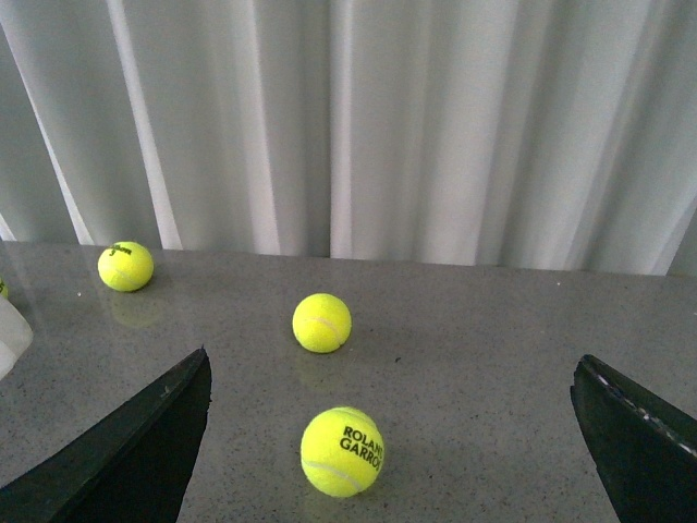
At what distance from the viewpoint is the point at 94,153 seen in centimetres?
64.1

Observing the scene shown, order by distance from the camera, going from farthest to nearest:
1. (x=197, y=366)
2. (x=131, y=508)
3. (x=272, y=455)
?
(x=272, y=455) → (x=197, y=366) → (x=131, y=508)

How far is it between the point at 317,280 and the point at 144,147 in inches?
12.12

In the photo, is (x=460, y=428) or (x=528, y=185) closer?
(x=460, y=428)

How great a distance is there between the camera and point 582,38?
53.4cm

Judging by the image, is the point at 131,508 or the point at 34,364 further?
the point at 34,364

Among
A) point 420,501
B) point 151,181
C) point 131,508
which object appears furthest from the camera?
point 151,181

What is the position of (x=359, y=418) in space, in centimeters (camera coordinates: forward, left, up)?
(34.0, -0.9, -11.9)

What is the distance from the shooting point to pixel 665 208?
0.624m

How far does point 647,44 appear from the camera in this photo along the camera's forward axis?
52.2 cm

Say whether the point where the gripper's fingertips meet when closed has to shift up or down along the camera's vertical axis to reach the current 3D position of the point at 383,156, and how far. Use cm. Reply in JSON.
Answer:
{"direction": "up", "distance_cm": 18.1}

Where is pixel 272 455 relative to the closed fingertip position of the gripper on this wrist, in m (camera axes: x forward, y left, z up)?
(0.286, 0.076, -0.147)

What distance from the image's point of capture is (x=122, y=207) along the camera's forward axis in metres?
0.705

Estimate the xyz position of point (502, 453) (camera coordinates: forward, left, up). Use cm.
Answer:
(39.3, -14.0, -17.1)

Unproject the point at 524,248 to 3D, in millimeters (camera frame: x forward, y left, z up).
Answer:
(697, -283, 29)

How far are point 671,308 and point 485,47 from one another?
43.9 cm

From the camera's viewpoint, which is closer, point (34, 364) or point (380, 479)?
point (380, 479)

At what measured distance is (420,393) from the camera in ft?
1.486

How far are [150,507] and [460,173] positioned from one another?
0.605 m

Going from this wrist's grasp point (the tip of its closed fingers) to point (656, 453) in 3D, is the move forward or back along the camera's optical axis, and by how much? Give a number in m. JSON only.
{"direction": "back", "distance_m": 0.026}

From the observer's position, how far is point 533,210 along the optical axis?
663 mm

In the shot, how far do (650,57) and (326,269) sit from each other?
0.506 metres

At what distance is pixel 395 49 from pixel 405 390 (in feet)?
1.368

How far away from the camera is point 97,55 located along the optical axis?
0.574 meters

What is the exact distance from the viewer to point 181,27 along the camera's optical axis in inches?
21.54

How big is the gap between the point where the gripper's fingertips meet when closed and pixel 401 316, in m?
0.473

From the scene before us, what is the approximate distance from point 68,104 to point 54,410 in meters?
0.413
